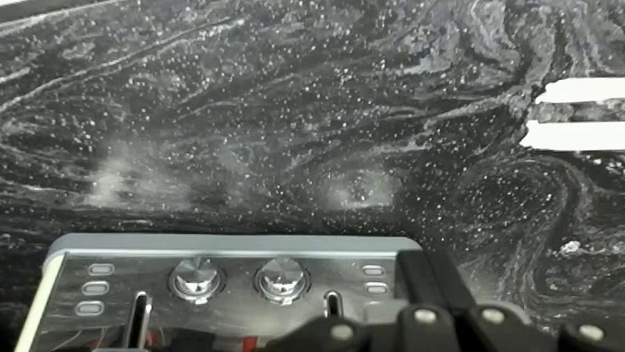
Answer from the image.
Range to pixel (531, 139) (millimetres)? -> 412
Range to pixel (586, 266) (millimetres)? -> 487
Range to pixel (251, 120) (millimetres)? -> 391
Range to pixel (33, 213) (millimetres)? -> 418
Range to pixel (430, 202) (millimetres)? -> 439
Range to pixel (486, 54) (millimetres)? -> 378
